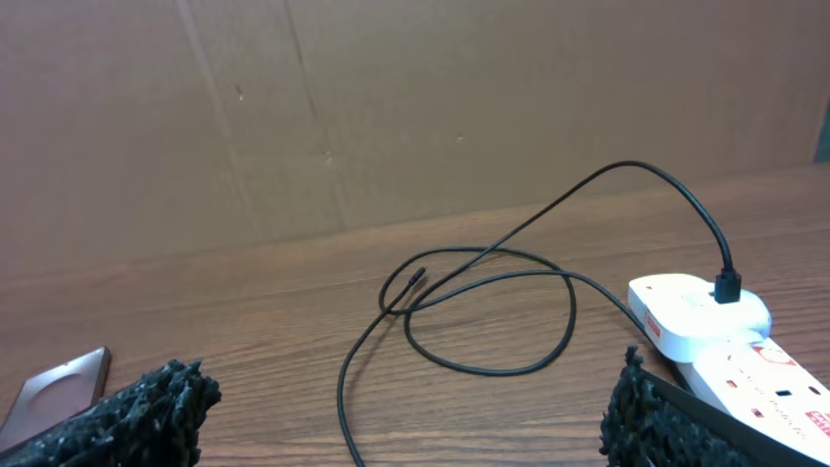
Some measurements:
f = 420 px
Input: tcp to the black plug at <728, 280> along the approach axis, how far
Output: 17.2 centimeters
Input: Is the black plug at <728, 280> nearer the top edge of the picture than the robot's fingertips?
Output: yes
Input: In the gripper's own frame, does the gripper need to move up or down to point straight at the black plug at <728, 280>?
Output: down
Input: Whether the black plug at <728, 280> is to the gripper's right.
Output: yes
